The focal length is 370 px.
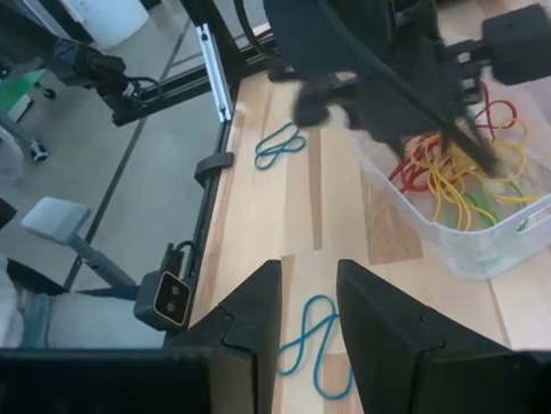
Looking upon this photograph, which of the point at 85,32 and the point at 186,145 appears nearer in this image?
the point at 186,145

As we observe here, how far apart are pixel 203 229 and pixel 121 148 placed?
7.638ft

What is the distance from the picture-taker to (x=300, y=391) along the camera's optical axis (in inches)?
11.46

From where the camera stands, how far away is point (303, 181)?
0.431m

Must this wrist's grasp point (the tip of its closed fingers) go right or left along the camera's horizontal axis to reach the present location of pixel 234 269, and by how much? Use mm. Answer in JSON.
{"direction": "left", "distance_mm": 53}

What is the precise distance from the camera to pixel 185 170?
2.034 m

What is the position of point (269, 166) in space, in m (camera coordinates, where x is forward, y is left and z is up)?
(0.473, 0.008, 0.051)

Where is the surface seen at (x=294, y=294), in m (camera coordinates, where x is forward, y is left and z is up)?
(0.346, -0.018, -0.082)

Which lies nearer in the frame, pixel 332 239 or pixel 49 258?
pixel 332 239

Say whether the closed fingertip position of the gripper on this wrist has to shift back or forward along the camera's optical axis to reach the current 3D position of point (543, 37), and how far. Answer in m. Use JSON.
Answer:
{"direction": "forward", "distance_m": 0.117}

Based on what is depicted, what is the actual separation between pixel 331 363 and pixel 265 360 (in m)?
0.249

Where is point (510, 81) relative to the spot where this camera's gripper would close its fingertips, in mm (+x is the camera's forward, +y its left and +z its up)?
(137, -145, 103)

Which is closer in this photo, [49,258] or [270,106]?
[270,106]

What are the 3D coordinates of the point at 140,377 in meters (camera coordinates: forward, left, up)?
(0.036, 0.013, -0.017)

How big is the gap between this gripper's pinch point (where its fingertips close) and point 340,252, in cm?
25.0

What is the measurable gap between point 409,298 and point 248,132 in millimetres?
481

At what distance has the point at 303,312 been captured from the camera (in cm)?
33.1

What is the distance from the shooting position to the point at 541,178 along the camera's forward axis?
1.023 feet

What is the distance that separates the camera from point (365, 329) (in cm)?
8.2

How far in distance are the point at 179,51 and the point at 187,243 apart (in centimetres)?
308.6

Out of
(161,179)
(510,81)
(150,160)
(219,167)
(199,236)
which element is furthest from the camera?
(150,160)

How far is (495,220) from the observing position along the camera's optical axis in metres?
0.307

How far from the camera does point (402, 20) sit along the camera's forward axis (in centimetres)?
23.5

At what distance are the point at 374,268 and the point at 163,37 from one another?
375.6cm

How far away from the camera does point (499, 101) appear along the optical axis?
0.376 m

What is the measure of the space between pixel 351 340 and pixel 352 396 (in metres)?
0.214

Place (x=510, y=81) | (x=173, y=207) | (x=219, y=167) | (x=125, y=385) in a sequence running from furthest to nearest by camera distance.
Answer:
1. (x=173, y=207)
2. (x=219, y=167)
3. (x=510, y=81)
4. (x=125, y=385)
